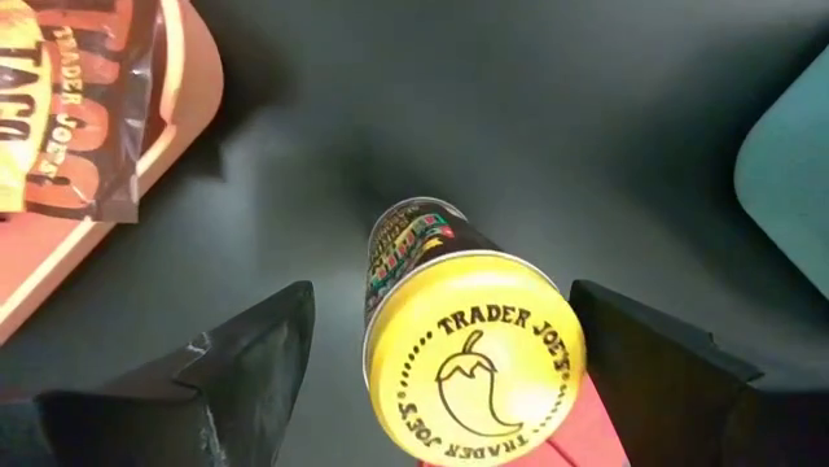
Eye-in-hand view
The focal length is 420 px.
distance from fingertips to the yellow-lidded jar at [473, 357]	0.025 meters
